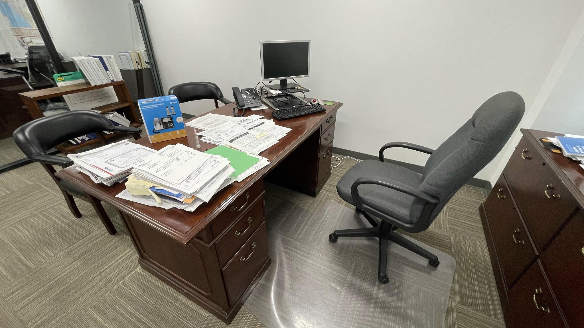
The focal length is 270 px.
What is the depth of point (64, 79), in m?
2.96
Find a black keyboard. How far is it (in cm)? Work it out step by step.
Pixel: (297, 111)
Opposite edges: (272, 115), (324, 107)
Span in pixels = sqrt((324 - 272)^2 + (115 - 107)^2) = 53 px
True span: about 40.8 cm
Distance = focal length * true span / span in pixels = 270 * 40.8 / 53 = 207.8 cm
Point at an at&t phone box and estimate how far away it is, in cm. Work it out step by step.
Pixel: (162, 118)
Opposite edges: (149, 98), (175, 138)
Span in pixels = sqrt((175 - 149)^2 + (138 - 98)^2) = 48 px
True span: about 28.8 cm
Distance = focal length * true span / span in pixels = 270 * 28.8 / 48 = 162.0 cm
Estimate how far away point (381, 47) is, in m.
2.46
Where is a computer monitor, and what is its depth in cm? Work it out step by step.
Pixel: (285, 61)
Opposite edges: (261, 68), (309, 53)
Span in pixels = sqrt((309 - 261)^2 + (68 - 53)^2) = 50 px
True span: about 41.6 cm
Distance = focal length * true span / span in pixels = 270 * 41.6 / 50 = 224.6 cm
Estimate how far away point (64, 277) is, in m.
1.84
